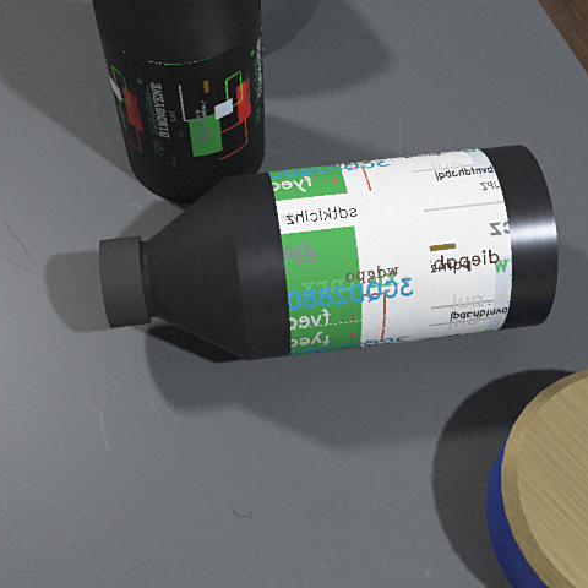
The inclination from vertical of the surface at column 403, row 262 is 52°.
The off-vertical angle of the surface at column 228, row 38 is 0°.
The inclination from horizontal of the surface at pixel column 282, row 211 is 1°.
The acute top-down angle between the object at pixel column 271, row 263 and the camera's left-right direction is 8°.
